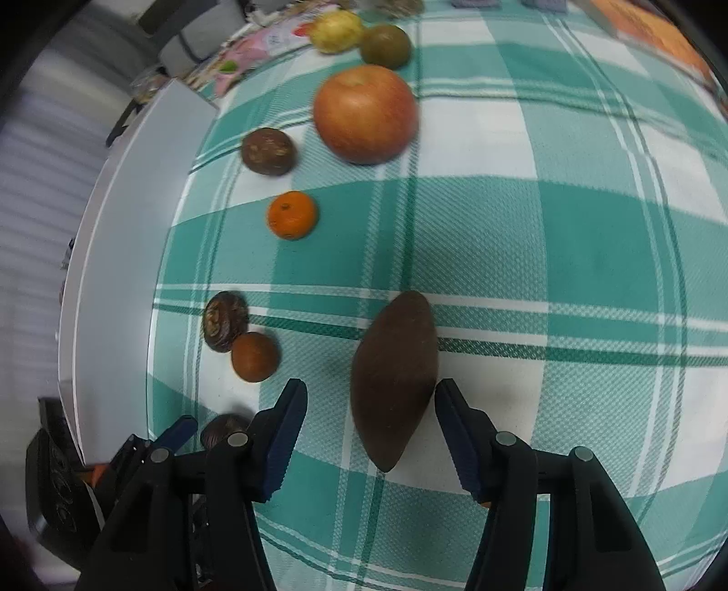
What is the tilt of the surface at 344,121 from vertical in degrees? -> 47 degrees
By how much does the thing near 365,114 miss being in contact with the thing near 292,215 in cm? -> 3.3 cm
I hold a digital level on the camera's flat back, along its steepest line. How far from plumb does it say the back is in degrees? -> 64 degrees
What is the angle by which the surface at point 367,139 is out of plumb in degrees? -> 23 degrees
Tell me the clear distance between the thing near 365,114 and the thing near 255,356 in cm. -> 11.6 cm
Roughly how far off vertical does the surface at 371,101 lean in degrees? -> 54 degrees
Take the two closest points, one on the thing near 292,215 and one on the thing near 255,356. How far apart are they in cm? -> 6.1 cm
